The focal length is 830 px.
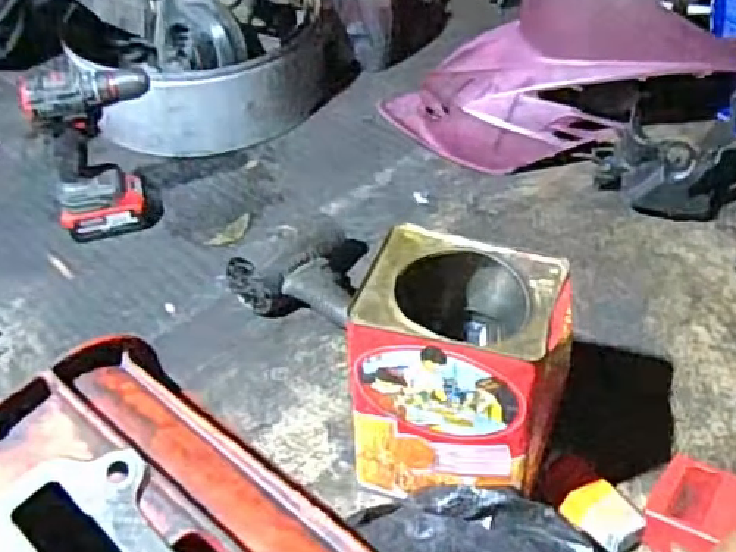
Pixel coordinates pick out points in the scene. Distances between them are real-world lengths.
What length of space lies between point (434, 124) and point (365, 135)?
0.115 metres

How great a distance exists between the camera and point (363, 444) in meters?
0.789

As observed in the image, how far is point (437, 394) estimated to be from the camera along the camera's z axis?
710 millimetres

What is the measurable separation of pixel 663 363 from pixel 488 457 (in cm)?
31.9

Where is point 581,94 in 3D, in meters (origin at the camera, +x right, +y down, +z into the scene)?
(0.310, -0.264, 1.183)

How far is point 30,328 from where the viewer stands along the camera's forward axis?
43.36 inches

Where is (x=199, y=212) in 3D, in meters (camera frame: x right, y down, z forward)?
(-0.248, -0.095, 1.249)

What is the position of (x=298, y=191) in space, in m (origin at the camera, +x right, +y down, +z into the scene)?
(-0.104, -0.129, 1.274)

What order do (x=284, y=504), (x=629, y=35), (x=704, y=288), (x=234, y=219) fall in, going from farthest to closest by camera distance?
(x=234, y=219) > (x=629, y=35) > (x=704, y=288) > (x=284, y=504)

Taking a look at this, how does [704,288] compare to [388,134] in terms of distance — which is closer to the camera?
[704,288]

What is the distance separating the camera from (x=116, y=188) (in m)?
1.185

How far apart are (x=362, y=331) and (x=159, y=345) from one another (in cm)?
41.7

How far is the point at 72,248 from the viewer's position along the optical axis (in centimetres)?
119.4

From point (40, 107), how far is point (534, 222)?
0.657 metres

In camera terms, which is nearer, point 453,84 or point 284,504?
point 284,504

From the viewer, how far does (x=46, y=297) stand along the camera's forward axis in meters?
1.138

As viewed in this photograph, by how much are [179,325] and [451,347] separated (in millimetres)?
497

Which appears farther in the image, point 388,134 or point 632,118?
point 388,134

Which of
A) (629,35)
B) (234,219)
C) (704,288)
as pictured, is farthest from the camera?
(234,219)

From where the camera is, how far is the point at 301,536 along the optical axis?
367 millimetres

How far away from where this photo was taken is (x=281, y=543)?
14.27 inches

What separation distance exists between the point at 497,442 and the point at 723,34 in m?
0.766

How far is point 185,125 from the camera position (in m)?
1.320
